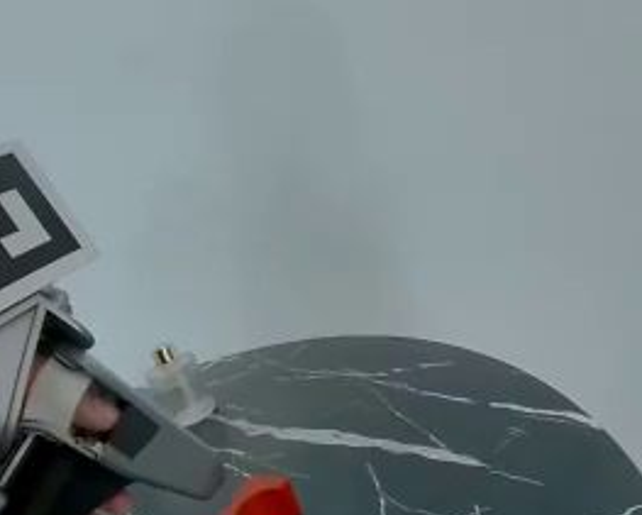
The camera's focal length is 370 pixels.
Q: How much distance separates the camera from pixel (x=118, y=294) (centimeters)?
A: 71.3 centimeters or so.
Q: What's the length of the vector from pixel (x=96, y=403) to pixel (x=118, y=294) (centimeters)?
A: Close to 68.7 centimeters.
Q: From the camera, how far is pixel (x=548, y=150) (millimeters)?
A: 647 millimeters.
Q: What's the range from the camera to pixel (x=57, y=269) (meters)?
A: 0.111 meters, roughly.
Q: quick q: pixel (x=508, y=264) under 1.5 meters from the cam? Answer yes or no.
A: yes
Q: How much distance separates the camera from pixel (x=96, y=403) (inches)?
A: Close to 4.6 inches.
